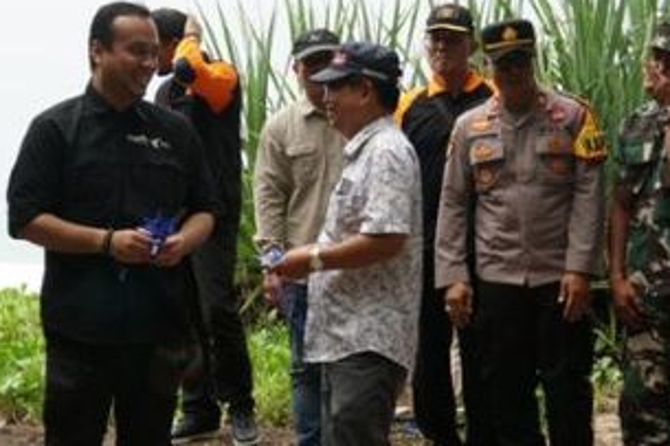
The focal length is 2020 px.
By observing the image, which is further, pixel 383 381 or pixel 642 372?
pixel 642 372

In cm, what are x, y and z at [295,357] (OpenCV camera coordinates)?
(-16, 56, 837)

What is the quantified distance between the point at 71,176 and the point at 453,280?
84.9 inches

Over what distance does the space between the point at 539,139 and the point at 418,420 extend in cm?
164

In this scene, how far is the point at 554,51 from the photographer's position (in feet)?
40.6

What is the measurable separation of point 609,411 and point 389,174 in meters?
4.57

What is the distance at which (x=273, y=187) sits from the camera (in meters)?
8.31

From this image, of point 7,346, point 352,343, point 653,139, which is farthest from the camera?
point 7,346

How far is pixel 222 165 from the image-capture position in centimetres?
868

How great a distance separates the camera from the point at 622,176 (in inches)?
292

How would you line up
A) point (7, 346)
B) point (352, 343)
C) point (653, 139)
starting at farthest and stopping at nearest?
1. point (7, 346)
2. point (653, 139)
3. point (352, 343)

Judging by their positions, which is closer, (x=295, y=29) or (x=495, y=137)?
(x=495, y=137)

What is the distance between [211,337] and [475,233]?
66.4 inches

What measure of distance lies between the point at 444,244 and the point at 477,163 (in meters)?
0.34

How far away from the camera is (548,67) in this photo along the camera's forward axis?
12290 mm

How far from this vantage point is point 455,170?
768 cm

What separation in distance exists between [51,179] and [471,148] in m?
2.22

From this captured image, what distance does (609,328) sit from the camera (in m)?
11.4

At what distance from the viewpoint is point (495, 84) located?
25.1 feet

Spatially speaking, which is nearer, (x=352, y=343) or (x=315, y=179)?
(x=352, y=343)

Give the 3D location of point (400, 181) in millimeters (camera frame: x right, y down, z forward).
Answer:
(188, -119, 5825)

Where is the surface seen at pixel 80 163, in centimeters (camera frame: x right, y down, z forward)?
(-74, -17, 586)

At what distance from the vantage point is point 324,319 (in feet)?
19.3
